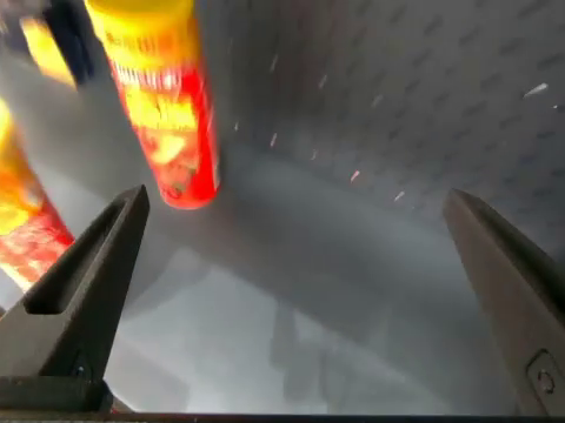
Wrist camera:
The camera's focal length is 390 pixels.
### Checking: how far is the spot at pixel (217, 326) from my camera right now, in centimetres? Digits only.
35.1

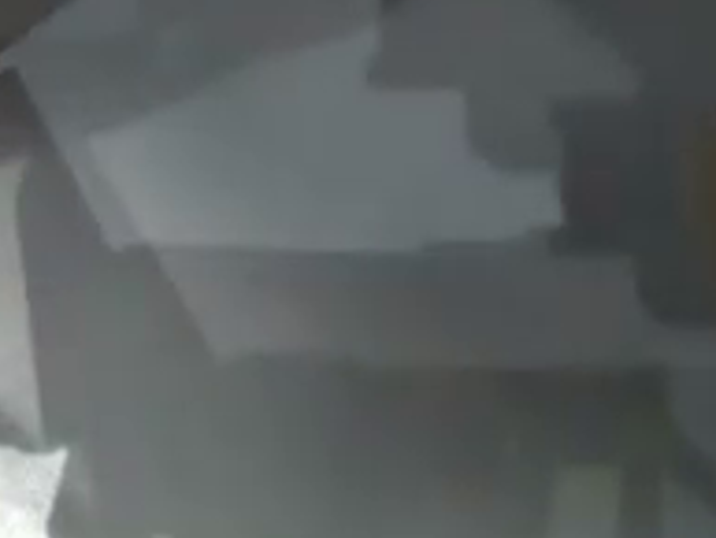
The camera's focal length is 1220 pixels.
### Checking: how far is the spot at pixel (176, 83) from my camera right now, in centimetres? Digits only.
19.8

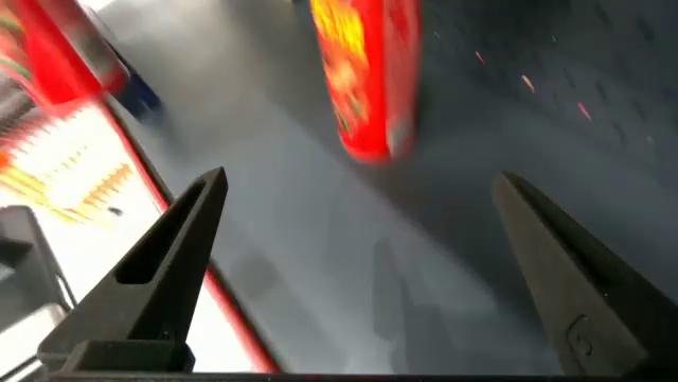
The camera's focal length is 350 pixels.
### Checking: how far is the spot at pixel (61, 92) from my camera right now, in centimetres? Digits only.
24.0

